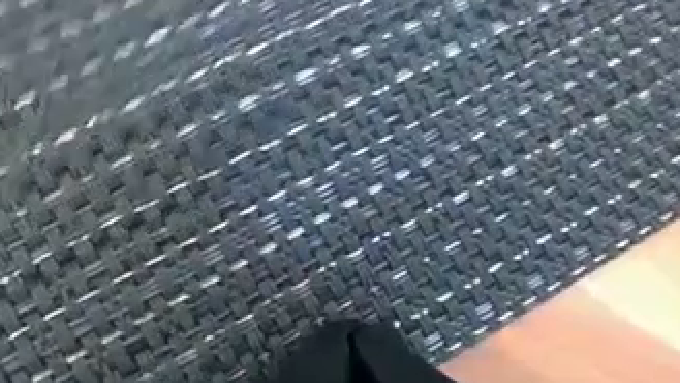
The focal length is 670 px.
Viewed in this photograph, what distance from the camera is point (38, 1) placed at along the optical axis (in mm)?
107

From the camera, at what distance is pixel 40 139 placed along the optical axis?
4.09 inches

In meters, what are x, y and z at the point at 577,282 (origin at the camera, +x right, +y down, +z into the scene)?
(0.042, 0.016, 0.122)

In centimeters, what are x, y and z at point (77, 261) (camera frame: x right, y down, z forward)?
(-4.1, 1.1, 10.2)

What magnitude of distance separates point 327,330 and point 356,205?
24 millimetres

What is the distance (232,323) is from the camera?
0.348ft

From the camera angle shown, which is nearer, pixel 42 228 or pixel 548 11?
pixel 42 228

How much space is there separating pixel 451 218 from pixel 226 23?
0.051 m

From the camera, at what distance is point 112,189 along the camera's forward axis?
0.346 ft

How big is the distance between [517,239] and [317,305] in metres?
0.038

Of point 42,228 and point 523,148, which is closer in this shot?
point 42,228

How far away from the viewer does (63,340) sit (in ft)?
0.327

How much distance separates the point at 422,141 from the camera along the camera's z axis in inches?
4.69

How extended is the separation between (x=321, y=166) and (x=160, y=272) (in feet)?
0.105

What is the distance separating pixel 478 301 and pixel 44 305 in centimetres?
7.1

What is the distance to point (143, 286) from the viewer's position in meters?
0.104

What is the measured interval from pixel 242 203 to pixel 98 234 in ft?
0.077

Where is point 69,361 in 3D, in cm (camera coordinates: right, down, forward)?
(-4.2, 2.6, 9.9)

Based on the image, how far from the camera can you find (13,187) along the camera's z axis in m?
0.102

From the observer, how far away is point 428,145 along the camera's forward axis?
11.9 cm
